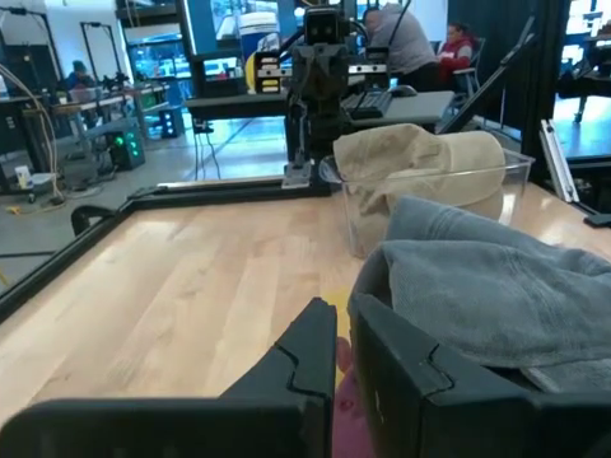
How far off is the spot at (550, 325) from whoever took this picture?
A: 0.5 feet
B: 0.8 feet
A
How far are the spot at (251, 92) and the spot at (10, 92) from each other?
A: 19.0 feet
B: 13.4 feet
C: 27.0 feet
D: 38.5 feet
B
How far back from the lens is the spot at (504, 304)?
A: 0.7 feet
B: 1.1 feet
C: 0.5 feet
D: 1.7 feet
C
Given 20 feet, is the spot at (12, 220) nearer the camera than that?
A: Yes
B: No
A
